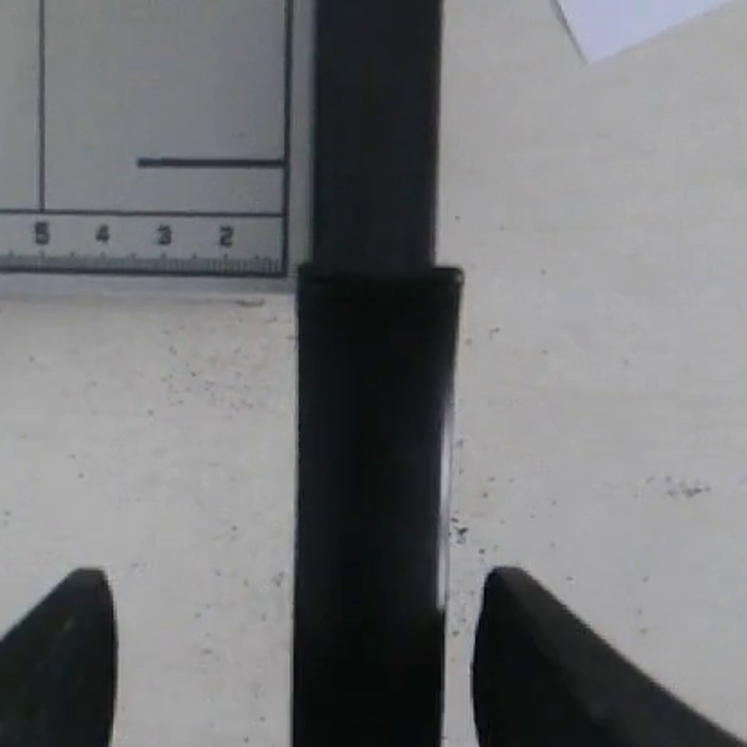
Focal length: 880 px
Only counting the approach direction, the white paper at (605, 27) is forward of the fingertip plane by 82 millimetres.
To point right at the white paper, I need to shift 60 millimetres right and 78 millimetres up.
